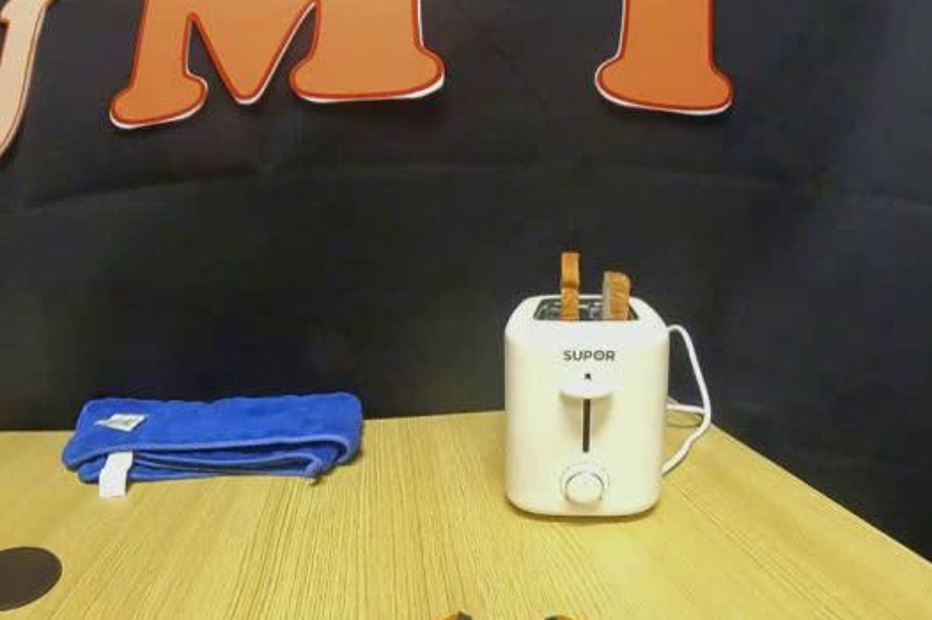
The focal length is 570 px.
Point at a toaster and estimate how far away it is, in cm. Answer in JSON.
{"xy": [587, 369], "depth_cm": 40.1}
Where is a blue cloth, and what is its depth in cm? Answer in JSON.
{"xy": [287, 434], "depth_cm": 56.4}
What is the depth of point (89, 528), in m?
0.396
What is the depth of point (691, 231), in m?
0.630
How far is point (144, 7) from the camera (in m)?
0.423
